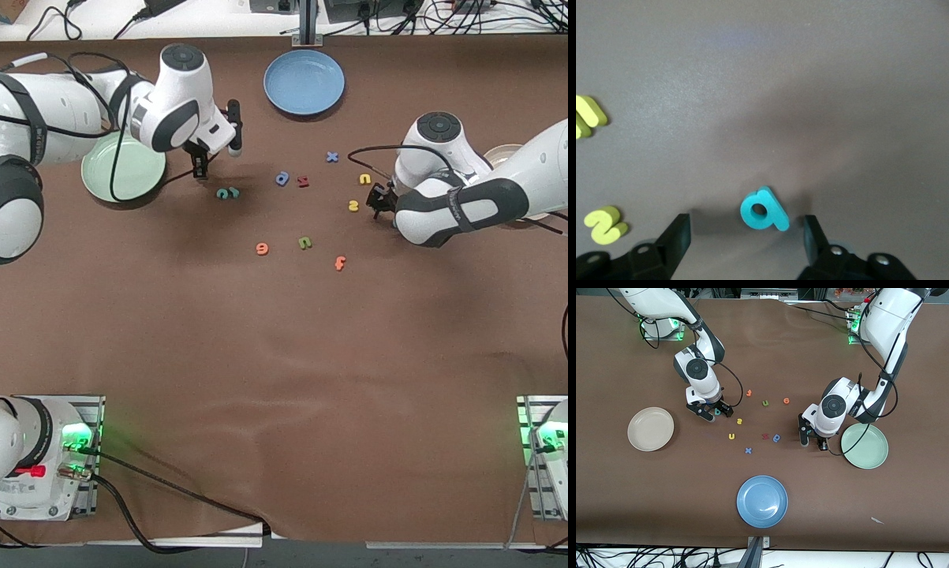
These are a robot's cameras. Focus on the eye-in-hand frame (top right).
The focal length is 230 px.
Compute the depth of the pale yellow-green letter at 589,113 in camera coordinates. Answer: Looks like 140 mm.
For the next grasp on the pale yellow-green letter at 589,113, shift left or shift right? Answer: Left, no doubt.
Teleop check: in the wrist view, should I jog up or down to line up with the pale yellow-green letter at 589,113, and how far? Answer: You need 79 mm up.
